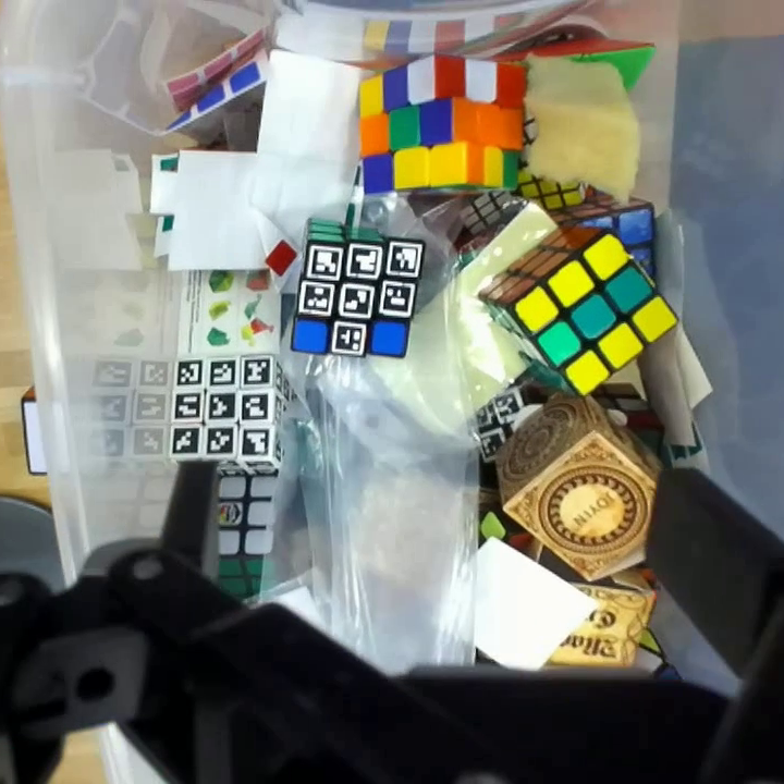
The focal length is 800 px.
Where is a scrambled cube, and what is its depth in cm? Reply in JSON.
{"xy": [574, 297], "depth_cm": 35.2}
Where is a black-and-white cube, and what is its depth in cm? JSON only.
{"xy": [400, 292], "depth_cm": 37.3}
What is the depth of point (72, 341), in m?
0.278
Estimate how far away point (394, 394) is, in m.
0.409
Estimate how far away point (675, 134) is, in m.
0.438
